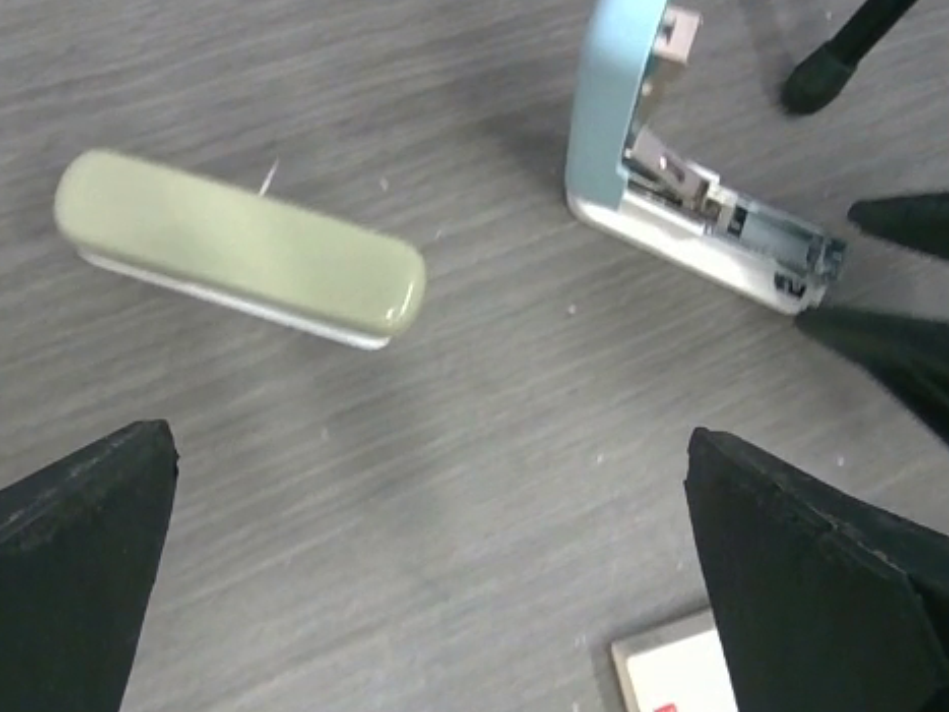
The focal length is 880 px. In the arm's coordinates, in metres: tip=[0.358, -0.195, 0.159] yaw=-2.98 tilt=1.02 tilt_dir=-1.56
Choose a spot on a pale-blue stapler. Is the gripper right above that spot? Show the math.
Pale-blue stapler: at (643, 192)
Spot straight below the gripper: (326, 450)
Gap right in the picture ≈ 0.097 m
Gap up in the picture ≈ 0.084 m
Picture right, in the arm's axes = (cos(yaw), sin(yaw)) = (cos(-2.98), sin(-2.98)) = (-0.987, -0.161)
Picture up, in the arm's axes = (-sin(yaw), cos(yaw)) = (0.161, -0.987)
Move = gap right × picture right + gap up × picture up = 0.097 × (-0.987, -0.161) + 0.084 × (0.161, -0.987) = (-0.082, -0.099) m
Goal = tip + move = (0.358, -0.195) + (-0.082, -0.099) = (0.276, -0.294) m
Length of the move = √((-0.082)² + (-0.099)²) = 0.129 m
Lined up (within 0.02 m)? 0.129 ≥ 0.02, so no
